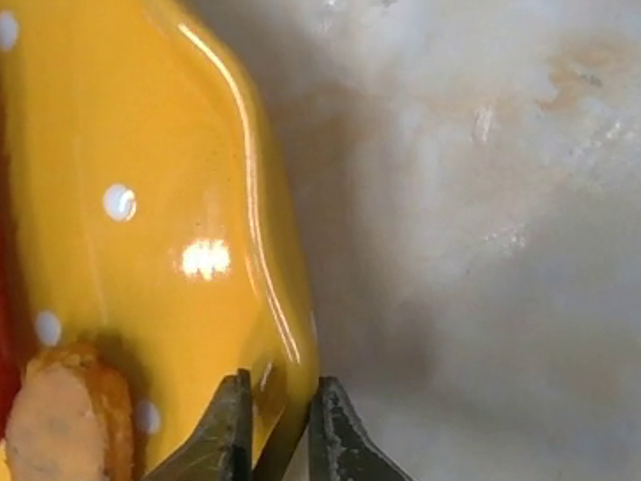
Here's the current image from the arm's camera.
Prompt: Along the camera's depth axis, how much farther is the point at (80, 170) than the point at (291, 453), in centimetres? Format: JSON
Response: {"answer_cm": 3.0}

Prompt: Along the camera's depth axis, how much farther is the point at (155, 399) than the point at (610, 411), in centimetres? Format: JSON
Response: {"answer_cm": 3.3}

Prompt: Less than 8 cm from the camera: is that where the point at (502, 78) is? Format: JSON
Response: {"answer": false}

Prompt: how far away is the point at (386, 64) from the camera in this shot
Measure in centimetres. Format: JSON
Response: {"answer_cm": 13.9}

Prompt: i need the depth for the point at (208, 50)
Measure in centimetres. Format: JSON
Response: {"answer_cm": 13.4}

